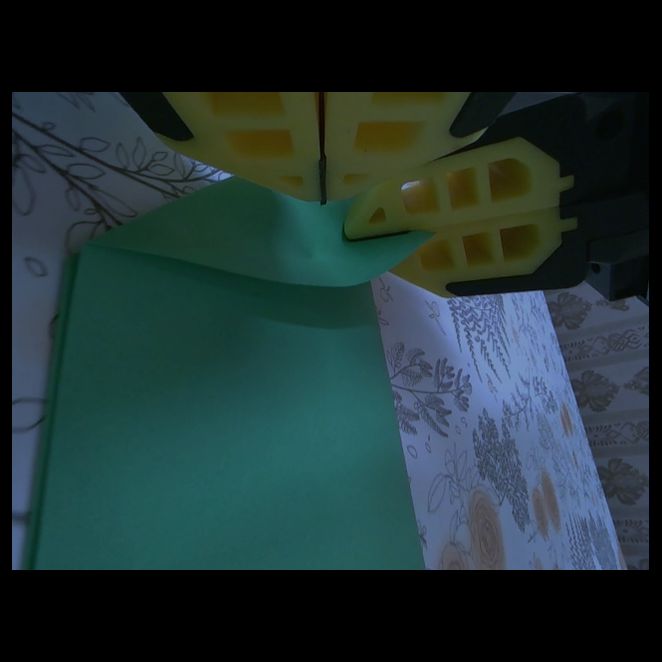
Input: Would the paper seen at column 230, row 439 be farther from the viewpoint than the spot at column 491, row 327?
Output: No.
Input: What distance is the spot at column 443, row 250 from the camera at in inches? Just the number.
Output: 4.9
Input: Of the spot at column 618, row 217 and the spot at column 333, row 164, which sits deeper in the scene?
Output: spot at column 618, row 217
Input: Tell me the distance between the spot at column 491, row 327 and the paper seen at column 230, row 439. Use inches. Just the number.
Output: 9.5
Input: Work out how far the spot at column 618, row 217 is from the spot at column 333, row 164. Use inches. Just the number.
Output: 3.1
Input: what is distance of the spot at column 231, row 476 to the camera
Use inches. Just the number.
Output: 2.9
